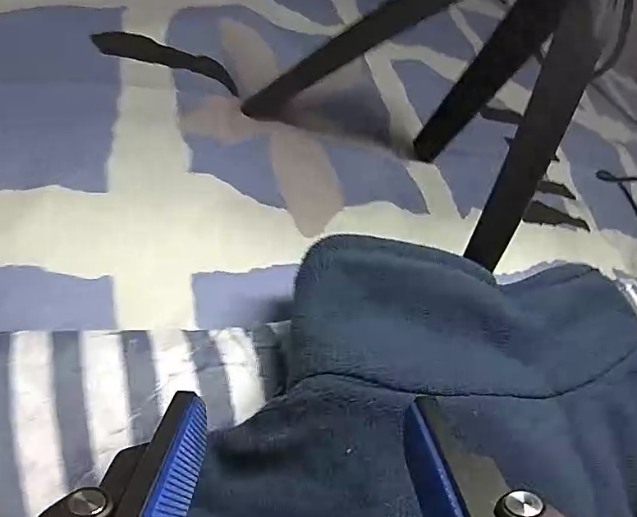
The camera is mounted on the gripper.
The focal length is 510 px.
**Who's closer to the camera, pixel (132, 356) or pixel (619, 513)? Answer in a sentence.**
That would be pixel (132, 356).

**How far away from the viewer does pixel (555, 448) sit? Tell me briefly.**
Approximately 17 centimetres.

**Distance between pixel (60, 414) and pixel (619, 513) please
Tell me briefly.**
Around 22 centimetres.

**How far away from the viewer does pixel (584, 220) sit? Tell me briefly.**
32 centimetres or so.

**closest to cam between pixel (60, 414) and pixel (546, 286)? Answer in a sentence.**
Pixel (60, 414) is the nearer one.

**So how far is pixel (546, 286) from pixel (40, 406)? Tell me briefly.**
About 21 centimetres, straight-line.

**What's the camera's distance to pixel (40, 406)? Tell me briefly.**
About 12 centimetres from the camera.

